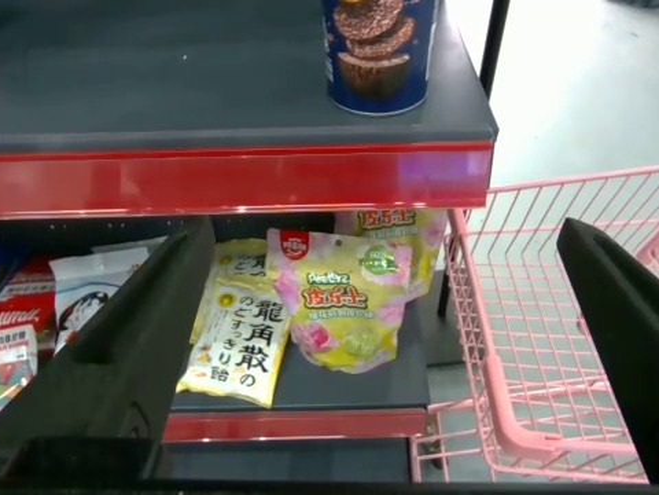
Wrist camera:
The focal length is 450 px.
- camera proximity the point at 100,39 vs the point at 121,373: the point at 121,373
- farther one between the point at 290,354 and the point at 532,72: the point at 532,72
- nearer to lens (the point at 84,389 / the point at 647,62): the point at 84,389
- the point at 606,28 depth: 240 cm
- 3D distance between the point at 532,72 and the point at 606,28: 67 cm
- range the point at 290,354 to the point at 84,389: 60 cm
